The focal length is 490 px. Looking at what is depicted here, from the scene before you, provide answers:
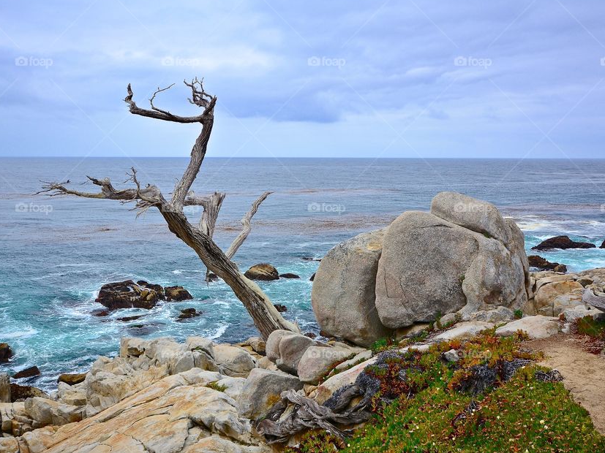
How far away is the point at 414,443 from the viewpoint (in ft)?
30.2

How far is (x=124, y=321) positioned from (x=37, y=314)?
574 centimetres

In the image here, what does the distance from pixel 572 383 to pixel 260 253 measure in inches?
1439

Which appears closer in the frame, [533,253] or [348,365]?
[348,365]

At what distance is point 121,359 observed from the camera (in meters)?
19.1

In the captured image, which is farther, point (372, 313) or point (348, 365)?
point (372, 313)

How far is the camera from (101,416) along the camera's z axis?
13.6 m

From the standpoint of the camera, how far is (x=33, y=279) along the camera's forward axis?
37799 millimetres

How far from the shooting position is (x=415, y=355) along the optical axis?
11996mm

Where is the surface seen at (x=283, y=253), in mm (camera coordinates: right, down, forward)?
(-1750, 2476, 45061)

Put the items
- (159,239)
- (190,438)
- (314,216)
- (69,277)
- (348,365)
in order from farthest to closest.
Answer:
1. (314,216)
2. (159,239)
3. (69,277)
4. (348,365)
5. (190,438)

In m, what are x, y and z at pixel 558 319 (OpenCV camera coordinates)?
(7.04, 2.56, 13.24)

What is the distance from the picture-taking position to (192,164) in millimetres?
18074

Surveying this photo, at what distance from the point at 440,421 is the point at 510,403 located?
54.8 inches

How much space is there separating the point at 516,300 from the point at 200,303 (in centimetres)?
2153

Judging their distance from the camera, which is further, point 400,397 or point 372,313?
point 372,313

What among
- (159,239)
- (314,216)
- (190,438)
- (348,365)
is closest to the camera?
(190,438)

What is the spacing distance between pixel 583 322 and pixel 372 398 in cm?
599

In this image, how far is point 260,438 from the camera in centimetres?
1119

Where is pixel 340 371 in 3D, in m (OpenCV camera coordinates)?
(1.01, 3.85, 12.89)

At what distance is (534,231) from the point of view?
51476 mm

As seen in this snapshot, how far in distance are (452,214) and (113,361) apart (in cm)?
1359

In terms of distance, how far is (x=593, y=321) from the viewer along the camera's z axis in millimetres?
12341
